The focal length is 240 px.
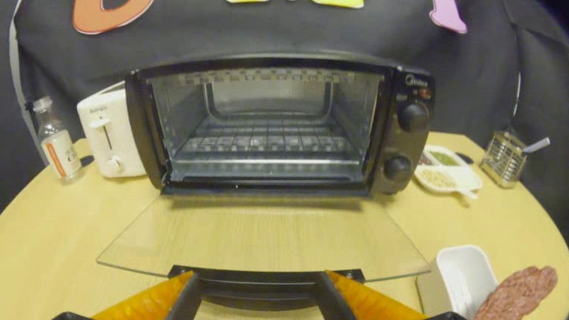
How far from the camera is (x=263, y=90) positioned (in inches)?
18.42

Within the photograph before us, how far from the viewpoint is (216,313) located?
6.31 inches

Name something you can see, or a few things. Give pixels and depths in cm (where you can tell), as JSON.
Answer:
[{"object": "oven", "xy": [271, 123], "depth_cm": 43.4}, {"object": "meat", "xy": [515, 299]}, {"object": "door", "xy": [263, 235], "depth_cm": 25.5}, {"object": "tray", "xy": [466, 277]}]

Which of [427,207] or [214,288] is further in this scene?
[427,207]

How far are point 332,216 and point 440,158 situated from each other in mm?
311

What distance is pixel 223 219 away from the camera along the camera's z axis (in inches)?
10.87

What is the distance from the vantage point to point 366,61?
0.721 feet

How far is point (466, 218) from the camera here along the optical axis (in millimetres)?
280

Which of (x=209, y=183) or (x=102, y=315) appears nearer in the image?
(x=102, y=315)

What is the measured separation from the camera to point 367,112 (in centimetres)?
28.0

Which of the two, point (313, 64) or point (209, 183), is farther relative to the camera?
point (209, 183)

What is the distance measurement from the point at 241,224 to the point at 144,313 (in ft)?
0.641

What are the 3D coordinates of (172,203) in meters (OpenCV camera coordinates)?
(-0.152, 0.066, 0.298)

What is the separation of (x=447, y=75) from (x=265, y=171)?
0.694m

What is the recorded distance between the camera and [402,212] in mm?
297

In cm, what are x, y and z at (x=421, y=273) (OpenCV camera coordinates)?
(14.2, 12.5, 18.7)

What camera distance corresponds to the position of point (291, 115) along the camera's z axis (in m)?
0.472

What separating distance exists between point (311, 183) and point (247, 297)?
183 mm
